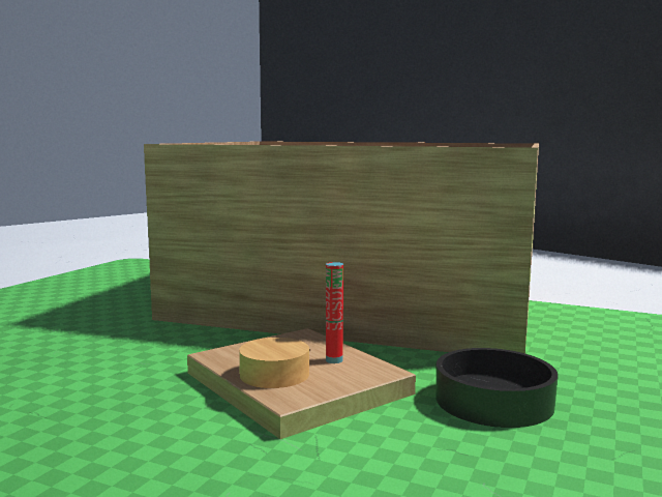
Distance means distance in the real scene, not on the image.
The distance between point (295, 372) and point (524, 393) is 0.094 metres.
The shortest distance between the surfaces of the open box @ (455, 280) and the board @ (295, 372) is 0.012 metres.
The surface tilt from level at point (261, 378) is 90 deg.
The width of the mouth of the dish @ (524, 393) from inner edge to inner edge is 0.046 metres.
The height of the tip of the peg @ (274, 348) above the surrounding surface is 0.012 metres.
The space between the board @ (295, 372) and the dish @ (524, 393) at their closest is 0.009 metres.
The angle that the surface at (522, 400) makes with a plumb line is 1 deg.
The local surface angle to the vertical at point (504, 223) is 0 deg.
